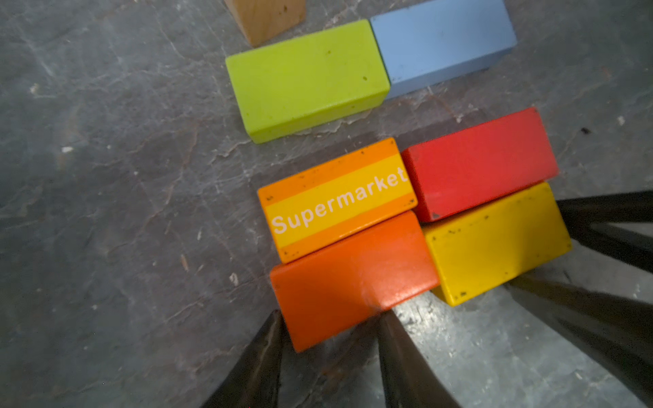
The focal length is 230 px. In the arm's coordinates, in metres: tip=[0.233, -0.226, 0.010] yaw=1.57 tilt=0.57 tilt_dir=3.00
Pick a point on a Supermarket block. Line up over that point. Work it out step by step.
Supermarket block: pixel (337, 199)
Spot straight below the gripper: (329, 326)
Offset right in the image ≈ 0.003 m
Offset up in the image ≈ 0.049 m
Image right, in the arm's axes = (cos(yaw), sin(yaw)) = (cos(1.57), sin(1.57)) = (0.001, 1.000)
Image up, in the arm's axes = (-sin(yaw), cos(yaw)) = (-1.000, 0.001)
Move = offset right × image right + offset up × image up = 0.003 × (0.001, 1.000) + 0.049 × (-1.000, 0.001) = (-0.049, 0.003) m
New position = tip + move = (0.233, -0.226) + (-0.049, 0.003) = (0.184, -0.223) m
Length of the move = √((-0.049)² + 0.003²) = 0.049 m
Lined up before moving (within 0.02 m)? 0.049 ≥ 0.02, so no
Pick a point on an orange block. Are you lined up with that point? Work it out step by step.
Orange block: pixel (353, 278)
Spot straight below the gripper: (329, 326)
Offset right in the image ≈ 0.008 m
Offset up in the image ≈ 0.021 m
Image right, in the arm's axes = (cos(yaw), sin(yaw)) = (cos(1.57), sin(1.57)) = (0.001, 1.000)
Image up, in the arm's axes = (-sin(yaw), cos(yaw)) = (-1.000, 0.001)
Move = offset right × image right + offset up × image up = 0.008 × (0.001, 1.000) + 0.021 × (-1.000, 0.001) = (-0.021, 0.008) m
New position = tip + move = (0.233, -0.226) + (-0.021, 0.008) = (0.212, -0.218) m
Length of the move = √((-0.021)² + 0.008²) = 0.022 m
Lined up (within 0.02 m)? 0.022 ≥ 0.02, so no
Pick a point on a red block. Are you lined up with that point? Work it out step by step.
Red block: pixel (480, 162)
Spot straight below the gripper: (329, 326)
Offset right in the image ≈ 0.062 m
Offset up in the image ≈ 0.063 m
Image right, in the arm's axes = (cos(yaw), sin(yaw)) = (cos(1.57), sin(1.57)) = (0.001, 1.000)
Image up, in the arm's axes = (-sin(yaw), cos(yaw)) = (-1.000, 0.001)
Move = offset right × image right + offset up × image up = 0.062 × (0.001, 1.000) + 0.063 × (-1.000, 0.001) = (-0.063, 0.062) m
New position = tip + move = (0.233, -0.226) + (-0.063, 0.062) = (0.170, -0.164) m
Length of the move = √((-0.063)² + 0.062²) = 0.088 m
Lined up (within 0.02 m)? 0.088 ≥ 0.02, so no
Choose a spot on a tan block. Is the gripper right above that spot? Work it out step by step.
Tan block: pixel (268, 17)
Spot straight below the gripper: (329, 326)
Offset right in the image ≈ -0.025 m
Offset up in the image ≈ 0.120 m
Image right, in the arm's axes = (cos(yaw), sin(yaw)) = (cos(1.57), sin(1.57)) = (0.001, 1.000)
Image up, in the arm's axes = (-sin(yaw), cos(yaw)) = (-1.000, 0.001)
Move = offset right × image right + offset up × image up = -0.025 × (0.001, 1.000) + 0.120 × (-1.000, 0.001) = (-0.120, -0.025) m
New position = tip + move = (0.233, -0.226) + (-0.120, -0.025) = (0.113, -0.251) m
Length of the move = √((-0.120)² + (-0.025)²) = 0.123 m
Lined up (within 0.02 m)? 0.123 ≥ 0.02, so no
